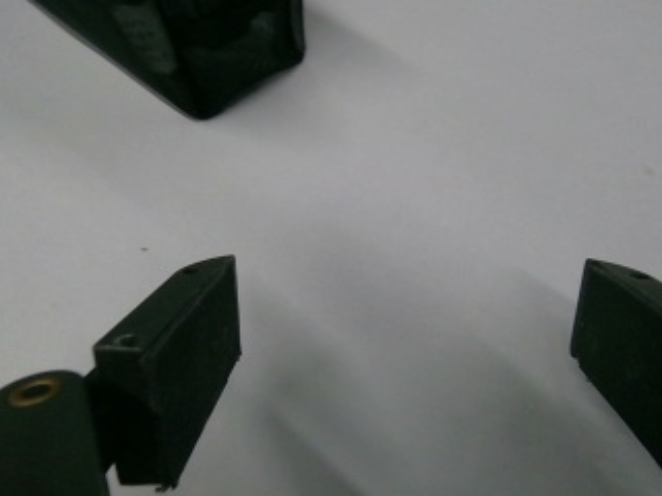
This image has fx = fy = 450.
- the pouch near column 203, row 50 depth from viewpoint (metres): 0.147
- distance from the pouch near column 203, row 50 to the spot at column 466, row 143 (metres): 0.092
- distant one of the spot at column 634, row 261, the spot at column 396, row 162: spot at column 396, row 162
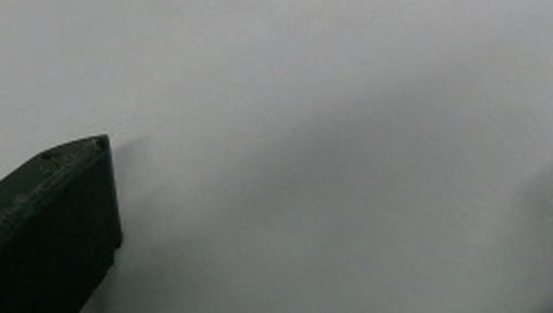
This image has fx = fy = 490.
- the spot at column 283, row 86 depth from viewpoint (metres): 0.114
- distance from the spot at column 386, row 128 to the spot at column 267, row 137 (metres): 0.027
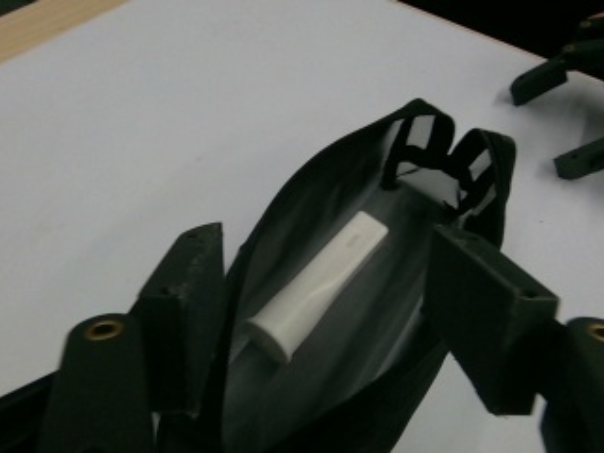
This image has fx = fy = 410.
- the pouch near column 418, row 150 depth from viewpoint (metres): 0.243
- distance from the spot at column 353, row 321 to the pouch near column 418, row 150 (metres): 0.108
